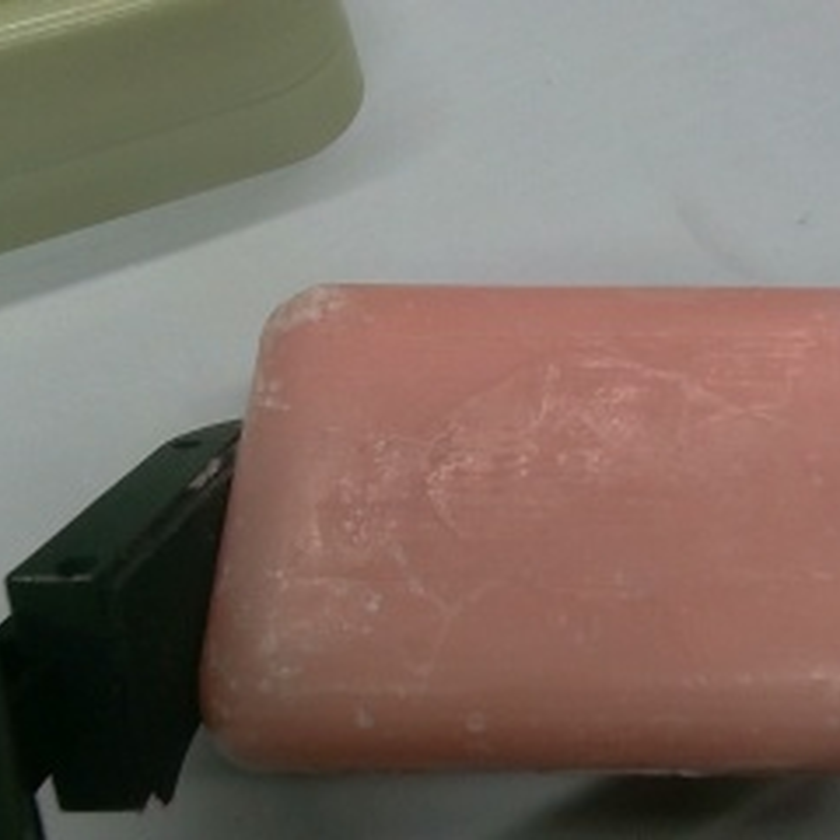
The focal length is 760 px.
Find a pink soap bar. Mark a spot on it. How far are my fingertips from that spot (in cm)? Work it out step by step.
Where the fingertips would meet: pixel (565, 470), depth ~ 11.4 cm
Pink soap bar: pixel (600, 547), depth ~ 6.8 cm
Ahead = object depth - fingertip depth = 6.8 - 11.4 = -4.6 cm
Right of the fingertips ~ -0.1 cm
Down from the fingertips ~ 0.4 cm
Straight-line distance = sqrt(ahead**2 + right**2 + down**2) = sqrt((-4.6)**2 + (-0.1)**2 + 0.4**2) = 4.6 cm
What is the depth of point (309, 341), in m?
0.077
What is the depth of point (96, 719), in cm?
6.3
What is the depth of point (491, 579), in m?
0.067
